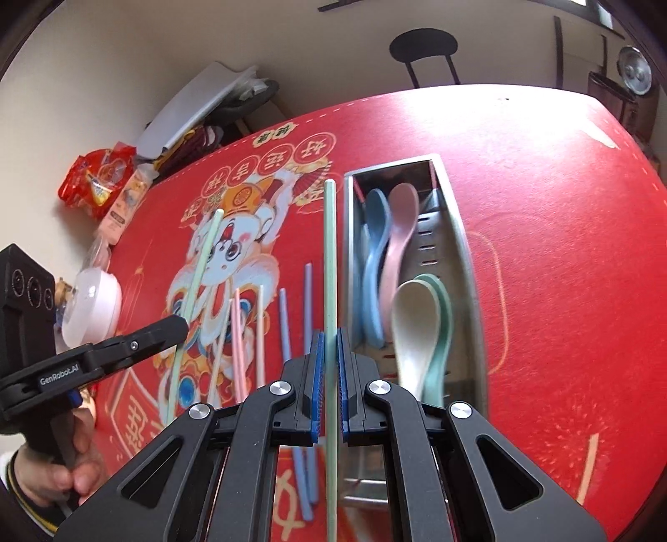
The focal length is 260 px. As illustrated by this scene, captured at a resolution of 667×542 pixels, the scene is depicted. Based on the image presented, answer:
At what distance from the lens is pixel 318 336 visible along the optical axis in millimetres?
114

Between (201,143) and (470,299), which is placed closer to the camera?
(470,299)

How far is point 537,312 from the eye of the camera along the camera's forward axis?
15.7 centimetres

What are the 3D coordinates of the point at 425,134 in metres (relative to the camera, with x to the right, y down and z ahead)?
(0.131, -0.192, 0.293)

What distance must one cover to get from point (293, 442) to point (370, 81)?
48.93 inches

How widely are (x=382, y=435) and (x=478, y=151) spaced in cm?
31.7

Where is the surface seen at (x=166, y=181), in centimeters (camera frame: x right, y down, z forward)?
(-48.8, -28.8, 62.4)

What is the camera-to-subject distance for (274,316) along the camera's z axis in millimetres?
255

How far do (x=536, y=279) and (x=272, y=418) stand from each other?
0.222 metres

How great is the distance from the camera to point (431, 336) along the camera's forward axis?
171mm

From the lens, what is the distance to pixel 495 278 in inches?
7.28

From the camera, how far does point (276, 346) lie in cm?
23.9

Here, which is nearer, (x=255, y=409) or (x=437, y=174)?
(x=255, y=409)

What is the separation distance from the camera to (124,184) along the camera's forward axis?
596mm

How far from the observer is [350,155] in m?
0.326

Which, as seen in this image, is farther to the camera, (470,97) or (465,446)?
(470,97)

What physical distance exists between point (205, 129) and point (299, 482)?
40.42 inches

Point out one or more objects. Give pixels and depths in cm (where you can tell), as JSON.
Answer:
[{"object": "red desk", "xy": [563, 249]}, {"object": "metal tray", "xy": [459, 233], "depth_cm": 17.3}]
